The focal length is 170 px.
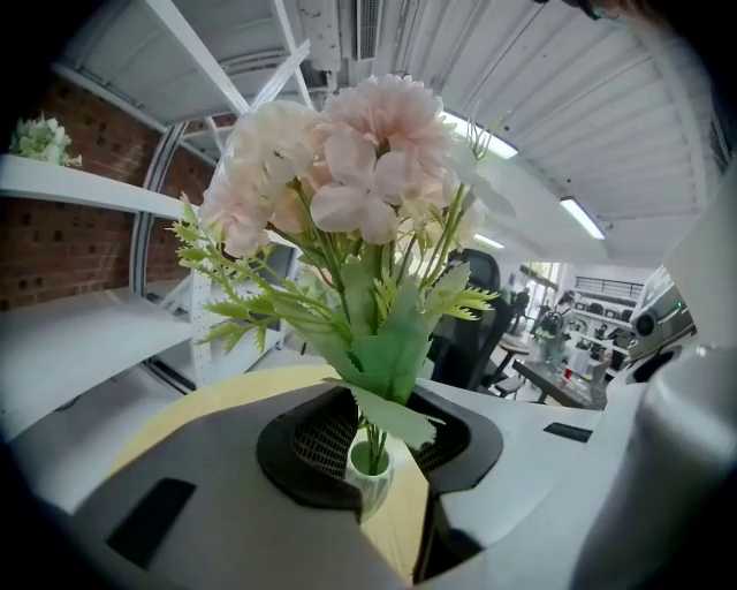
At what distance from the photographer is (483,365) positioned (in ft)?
1.965

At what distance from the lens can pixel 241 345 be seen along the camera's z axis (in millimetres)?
1100

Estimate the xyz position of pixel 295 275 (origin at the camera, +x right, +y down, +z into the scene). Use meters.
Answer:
(-0.674, -0.164, 1.453)

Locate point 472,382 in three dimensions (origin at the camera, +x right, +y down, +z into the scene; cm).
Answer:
(40.6, 35.4, 60.5)

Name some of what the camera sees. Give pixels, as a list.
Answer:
- thin green stems [374, 436]
- vase [371, 481]

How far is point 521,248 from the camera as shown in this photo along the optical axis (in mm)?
3673

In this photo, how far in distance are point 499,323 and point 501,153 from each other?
183.4 centimetres

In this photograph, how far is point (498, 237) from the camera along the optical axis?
11.940 ft

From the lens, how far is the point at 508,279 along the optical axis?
194.46 inches

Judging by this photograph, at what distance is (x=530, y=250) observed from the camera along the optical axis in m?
3.584

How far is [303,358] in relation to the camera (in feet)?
4.918

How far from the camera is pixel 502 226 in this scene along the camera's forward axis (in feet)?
10.245
